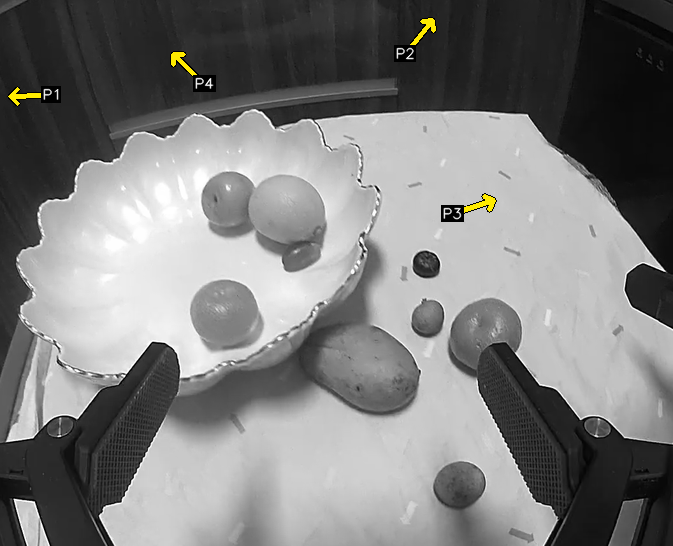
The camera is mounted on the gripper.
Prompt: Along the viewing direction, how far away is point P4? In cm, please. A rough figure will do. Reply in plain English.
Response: About 57 cm.

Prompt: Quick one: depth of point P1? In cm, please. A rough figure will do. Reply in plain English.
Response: It's 53 cm away.

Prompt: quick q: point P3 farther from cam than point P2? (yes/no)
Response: no

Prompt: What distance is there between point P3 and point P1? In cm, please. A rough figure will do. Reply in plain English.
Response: Just about 88 cm.

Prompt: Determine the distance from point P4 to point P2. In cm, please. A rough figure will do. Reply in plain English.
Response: About 48 cm apart.

